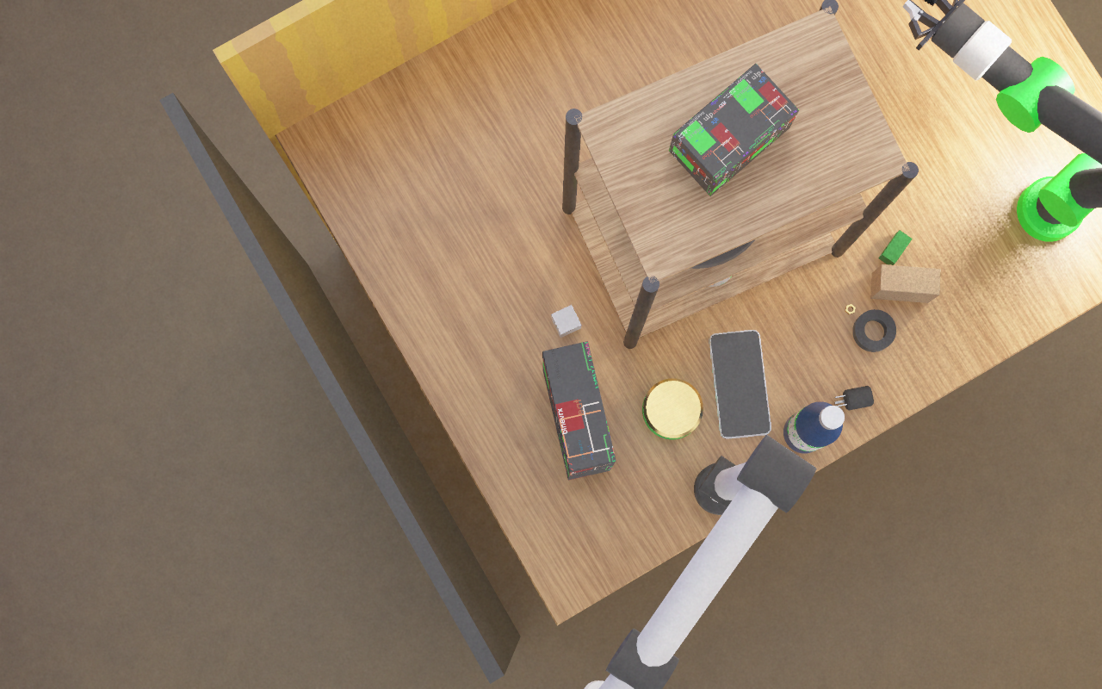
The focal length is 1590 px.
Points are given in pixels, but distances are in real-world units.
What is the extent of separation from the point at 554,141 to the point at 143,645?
1407 millimetres

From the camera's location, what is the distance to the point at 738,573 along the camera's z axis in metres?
3.104

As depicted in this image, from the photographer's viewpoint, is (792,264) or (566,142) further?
(792,264)

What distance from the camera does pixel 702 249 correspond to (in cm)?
182.9

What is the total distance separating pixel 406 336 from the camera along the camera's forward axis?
7.511 ft

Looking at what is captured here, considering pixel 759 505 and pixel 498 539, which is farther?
pixel 498 539

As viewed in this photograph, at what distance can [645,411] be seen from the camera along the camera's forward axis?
2.241 meters

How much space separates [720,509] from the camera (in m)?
2.220

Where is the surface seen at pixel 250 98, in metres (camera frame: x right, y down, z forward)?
(-0.407, -0.333, 2.150)

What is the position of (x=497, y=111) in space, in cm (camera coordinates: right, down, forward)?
(-7.9, -34.3, 233.7)

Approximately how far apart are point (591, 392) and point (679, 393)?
0.218 meters

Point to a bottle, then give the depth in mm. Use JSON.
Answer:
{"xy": [814, 427], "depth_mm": 2098}

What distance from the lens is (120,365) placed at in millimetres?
3160

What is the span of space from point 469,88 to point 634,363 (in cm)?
47.5

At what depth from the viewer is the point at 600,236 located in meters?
2.302

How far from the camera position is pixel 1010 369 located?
10.373 feet

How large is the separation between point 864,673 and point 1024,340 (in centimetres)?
102.0

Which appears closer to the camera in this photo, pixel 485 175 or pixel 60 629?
pixel 485 175
